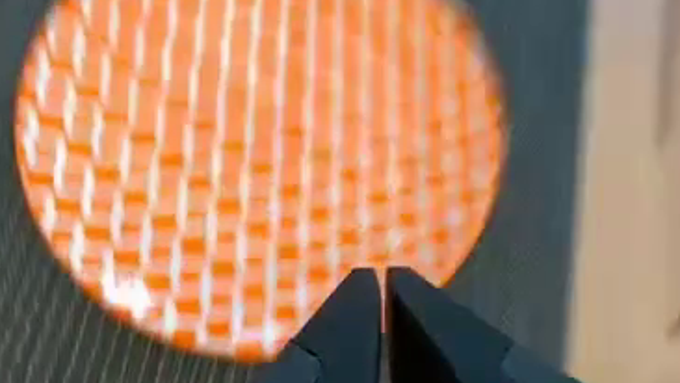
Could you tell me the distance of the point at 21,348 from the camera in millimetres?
239

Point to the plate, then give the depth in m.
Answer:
[268,118], 0.286 m

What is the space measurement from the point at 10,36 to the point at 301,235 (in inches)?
6.72

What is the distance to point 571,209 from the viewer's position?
306 millimetres

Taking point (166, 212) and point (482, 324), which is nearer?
point (482, 324)

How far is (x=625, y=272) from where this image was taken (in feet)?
0.991

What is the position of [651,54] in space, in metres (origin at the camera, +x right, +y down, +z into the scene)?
(0.177, -0.078, 0.351)

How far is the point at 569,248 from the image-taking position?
299 millimetres

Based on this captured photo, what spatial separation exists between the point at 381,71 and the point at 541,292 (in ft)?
0.433

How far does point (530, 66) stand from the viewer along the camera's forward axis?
1.088 ft

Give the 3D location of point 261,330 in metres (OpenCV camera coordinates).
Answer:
(-0.033, 0.058, 0.250)

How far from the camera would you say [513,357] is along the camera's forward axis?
0.071m

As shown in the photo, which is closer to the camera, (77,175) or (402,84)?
(77,175)

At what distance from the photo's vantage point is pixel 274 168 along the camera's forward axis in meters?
0.279

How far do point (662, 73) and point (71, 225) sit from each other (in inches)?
12.70

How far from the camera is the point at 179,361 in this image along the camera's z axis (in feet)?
0.815

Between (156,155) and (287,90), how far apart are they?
0.070 metres
